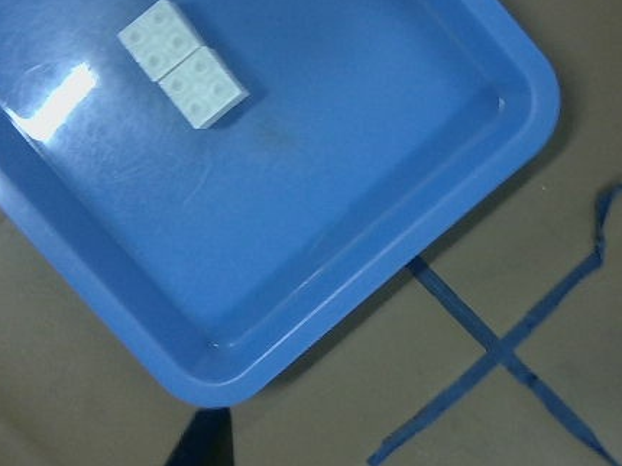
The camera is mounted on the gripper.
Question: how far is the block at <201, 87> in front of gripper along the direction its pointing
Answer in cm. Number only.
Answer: 21

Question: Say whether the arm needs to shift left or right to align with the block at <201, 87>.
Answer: left

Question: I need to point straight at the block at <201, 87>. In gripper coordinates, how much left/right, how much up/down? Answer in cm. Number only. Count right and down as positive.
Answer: -11, -9

